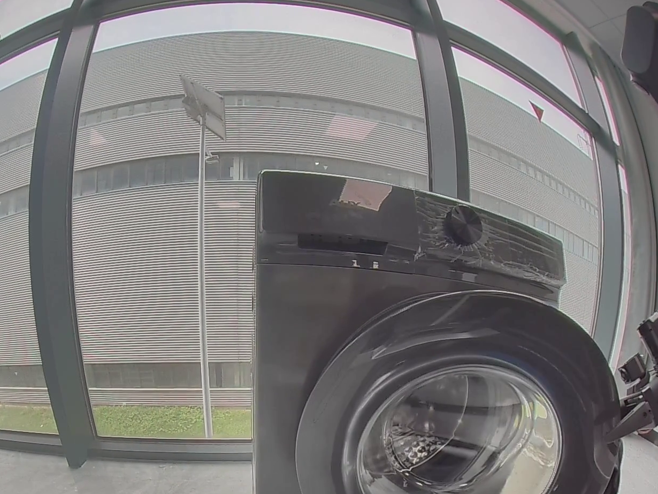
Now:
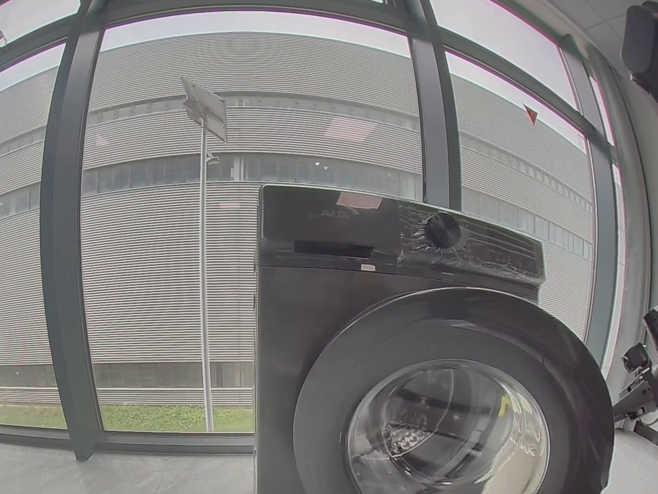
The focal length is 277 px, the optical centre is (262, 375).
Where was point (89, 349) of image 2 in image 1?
[83, 351]
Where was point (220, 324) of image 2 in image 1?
[218, 324]
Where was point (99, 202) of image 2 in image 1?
[96, 201]
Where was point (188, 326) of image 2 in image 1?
[186, 326]
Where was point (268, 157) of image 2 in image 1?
[269, 153]
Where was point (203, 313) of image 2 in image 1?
[201, 313]
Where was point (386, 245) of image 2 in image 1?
[402, 240]
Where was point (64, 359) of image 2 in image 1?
[54, 362]
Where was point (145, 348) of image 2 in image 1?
[140, 351]
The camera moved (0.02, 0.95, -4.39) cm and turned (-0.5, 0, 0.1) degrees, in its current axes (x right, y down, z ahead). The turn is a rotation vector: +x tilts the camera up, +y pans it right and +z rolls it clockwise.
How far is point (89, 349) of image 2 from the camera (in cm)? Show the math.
In image 1: (83, 351)
Lens distortion: too large to triangulate
Estimated depth ~ 104.8 cm
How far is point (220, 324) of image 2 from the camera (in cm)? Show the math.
In image 1: (218, 324)
Lens distortion: small
Without the rotation = (218, 324) rotated by (0.5, 0, -0.1) degrees = (218, 322)
Parallax in x = 218 - 220 = -2 px, too small to triangulate
Estimated depth ~ 104.7 cm
